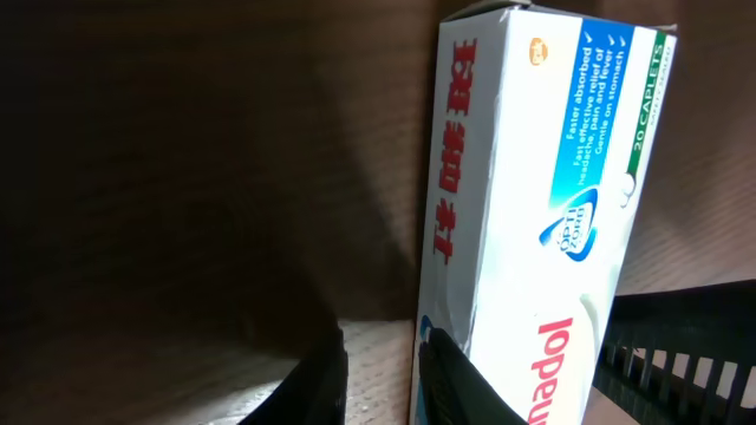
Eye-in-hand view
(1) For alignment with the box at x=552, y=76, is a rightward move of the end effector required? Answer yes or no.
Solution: yes
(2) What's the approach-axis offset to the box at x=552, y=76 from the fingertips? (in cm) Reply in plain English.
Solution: The axial distance from the jaws to the box at x=552, y=76 is 0.7 cm.
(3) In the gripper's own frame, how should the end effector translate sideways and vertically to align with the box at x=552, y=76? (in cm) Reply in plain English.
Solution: In gripper coordinates, pointing the fingers straight at the box at x=552, y=76 calls for a shift of 3.4 cm right and 6.4 cm up.
